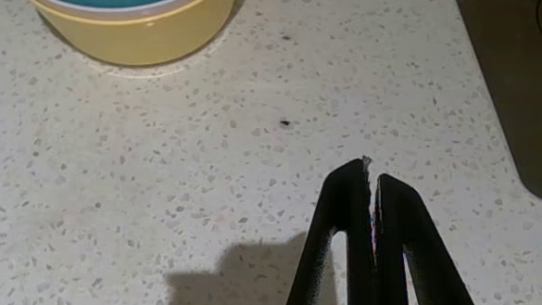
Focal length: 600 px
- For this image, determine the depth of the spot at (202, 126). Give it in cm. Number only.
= 31.8
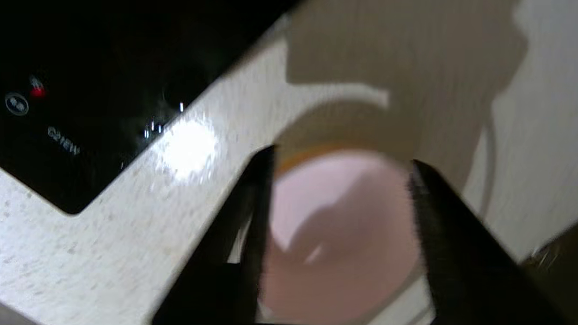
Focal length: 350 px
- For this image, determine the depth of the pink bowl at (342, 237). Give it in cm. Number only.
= 28.2
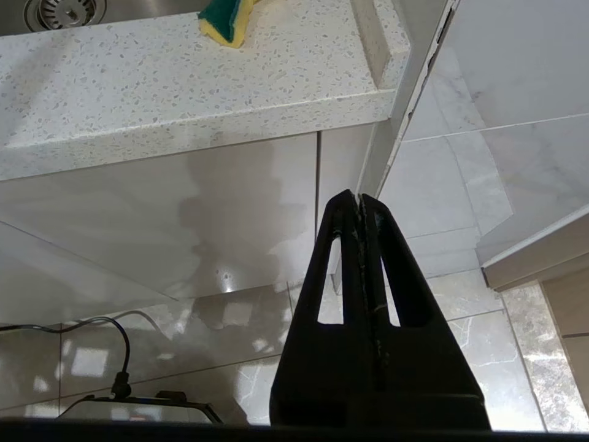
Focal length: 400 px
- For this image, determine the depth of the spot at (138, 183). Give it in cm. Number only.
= 39.0
